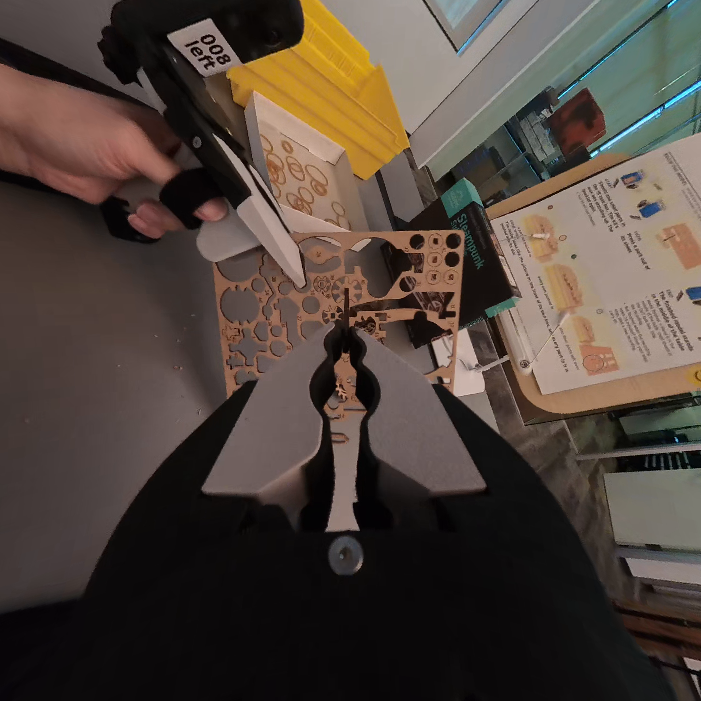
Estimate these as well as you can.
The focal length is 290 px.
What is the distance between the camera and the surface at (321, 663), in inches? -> 1.6
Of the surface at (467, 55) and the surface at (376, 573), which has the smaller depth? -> surface at (376, 573)
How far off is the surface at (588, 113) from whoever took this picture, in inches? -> 115.9
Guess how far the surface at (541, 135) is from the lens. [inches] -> 113.1
